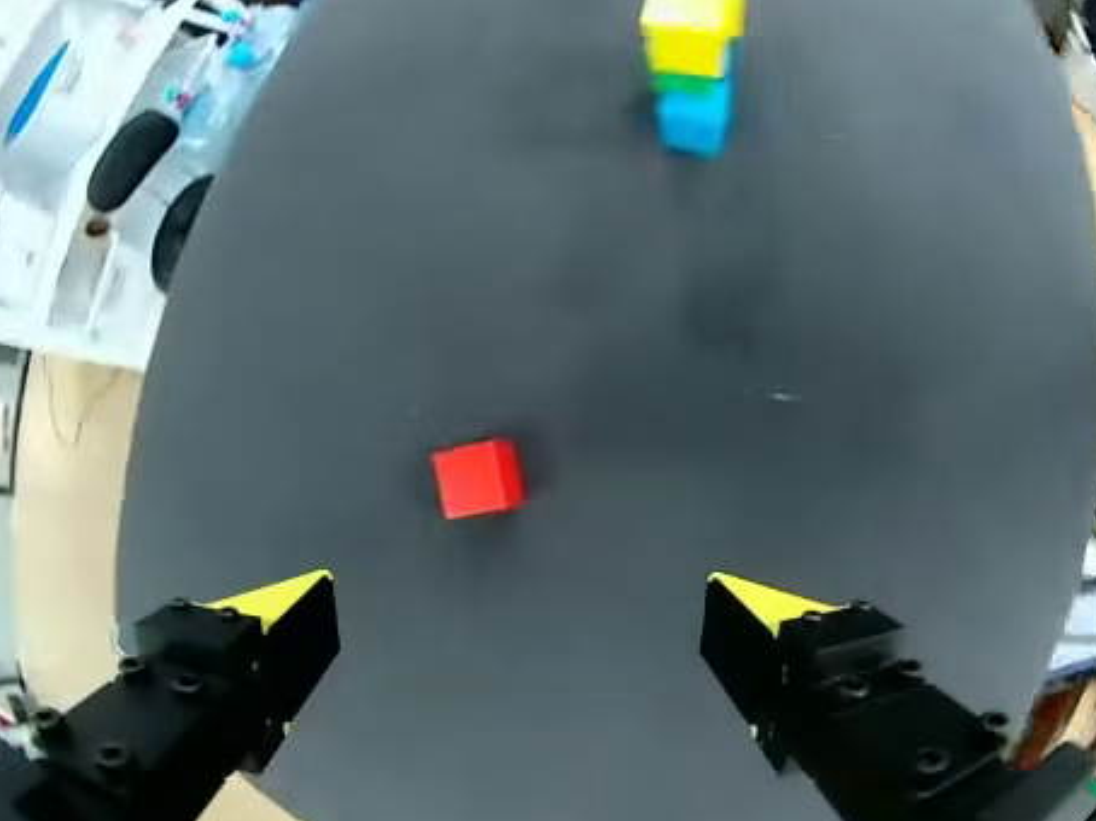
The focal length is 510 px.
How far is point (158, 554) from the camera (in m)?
0.32
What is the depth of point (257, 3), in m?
1.23
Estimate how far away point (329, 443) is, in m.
0.28
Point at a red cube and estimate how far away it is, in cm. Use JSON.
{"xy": [476, 481], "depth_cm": 21.9}
